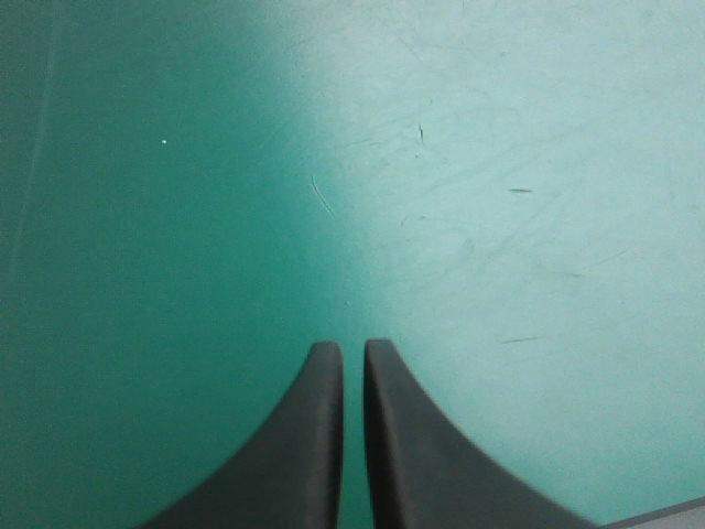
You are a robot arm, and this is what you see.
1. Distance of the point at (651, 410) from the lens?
~20.5 cm
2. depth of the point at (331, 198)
~24.4 cm
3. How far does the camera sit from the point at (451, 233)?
~23.3 cm
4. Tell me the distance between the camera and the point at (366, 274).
~23.2 cm
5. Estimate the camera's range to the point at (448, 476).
~6.9 cm
